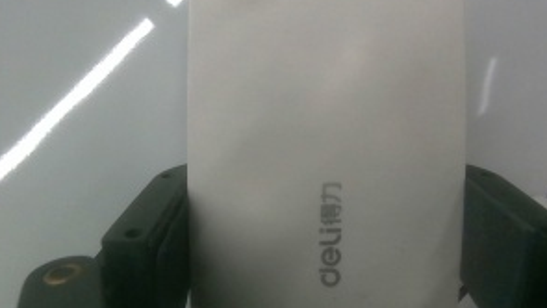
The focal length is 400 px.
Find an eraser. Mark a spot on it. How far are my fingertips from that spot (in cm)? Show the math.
Where the fingertips would meet: pixel (318, 192), depth ≈ 11.4 cm
Eraser: pixel (327, 173), depth ≈ 8.7 cm
Ahead = object depth − fingertip depth = 8.7 − 11.4 = -2.7 cm
Right of the fingertips ≈ 0.0 cm
Down from the fingertips ≈ -0.6 cm
Total distance = √(ahead² + right² + down²) = √((-2.7)² + 0.0² + (-0.6)²) = 2.8 cm
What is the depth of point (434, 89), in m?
0.088
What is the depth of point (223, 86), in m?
0.087
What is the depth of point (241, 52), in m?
0.087
